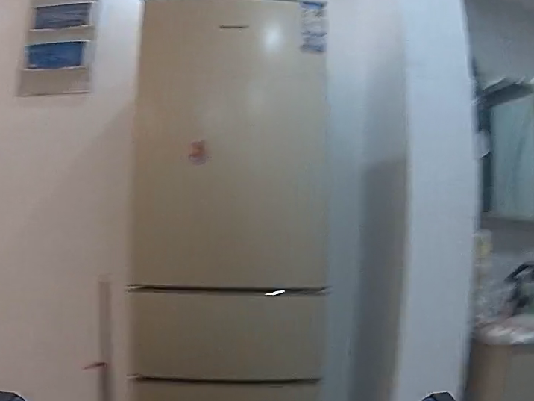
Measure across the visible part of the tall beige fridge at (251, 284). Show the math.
Real span ~ 50.9 cm
Edge pixels: (131, 281), (325, 286)
Span in pixels = sqrt((325 - 131)**2 + (286 - 281)**2) = 194 px
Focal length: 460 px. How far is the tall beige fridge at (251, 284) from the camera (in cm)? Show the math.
Distance from the camera = focal length * real span / span in pixels = 460 * 50.9 / 194 = 120.7 cm
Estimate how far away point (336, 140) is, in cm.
167.7
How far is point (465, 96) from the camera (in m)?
1.236
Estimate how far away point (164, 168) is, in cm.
116.8
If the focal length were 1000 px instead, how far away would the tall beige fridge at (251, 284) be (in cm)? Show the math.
Distance from the camera = focal length * real span / span in pixels = 1000 * 50.9 / 194 = 262.4 cm
